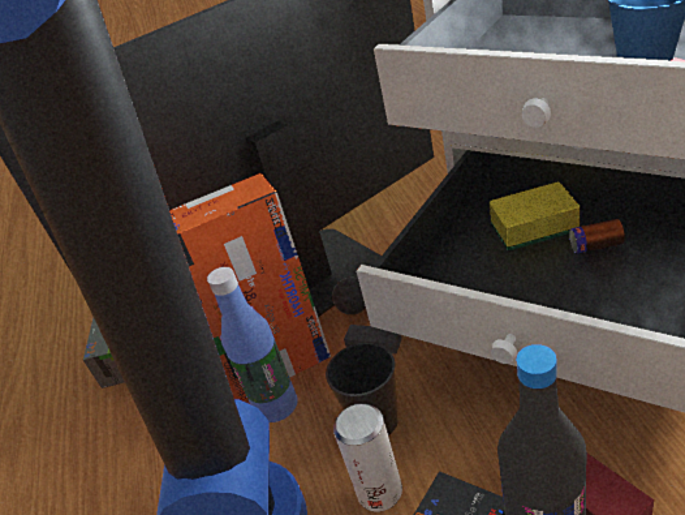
the cup at (647,26) z-depth ... 72.8 centimeters.
the block at (373,335) z-depth ... 97.5 centimeters.
the ball at (348,296) z-depth ... 101.4 centimeters.
the surface at (310,275) z-depth ... 109.4 centimeters.
the surface at (582,421) z-depth ... 81.0 centimeters.
the surface at (612,490) z-depth ... 67.8 centimeters.
larger camera distance the surface at (219,192) or the surface at (533,67) ... The surface at (219,192).
